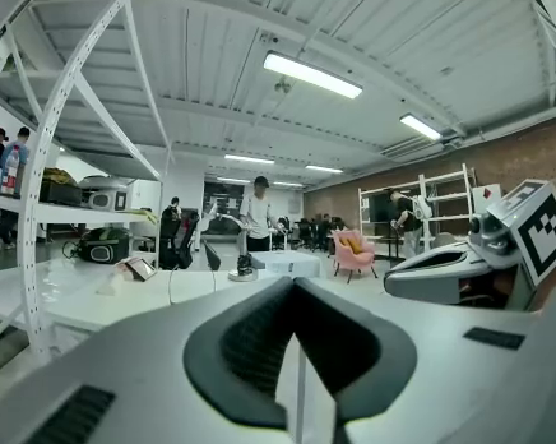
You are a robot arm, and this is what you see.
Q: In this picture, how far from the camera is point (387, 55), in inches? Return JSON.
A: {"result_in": 58.4}
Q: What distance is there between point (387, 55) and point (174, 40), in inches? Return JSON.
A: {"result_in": 98.8}
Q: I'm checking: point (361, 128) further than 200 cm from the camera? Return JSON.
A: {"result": true}
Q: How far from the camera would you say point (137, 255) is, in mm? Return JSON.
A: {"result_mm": 1790}
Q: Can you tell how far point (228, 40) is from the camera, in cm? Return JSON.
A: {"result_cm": 146.8}
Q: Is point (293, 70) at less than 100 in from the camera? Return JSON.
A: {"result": true}
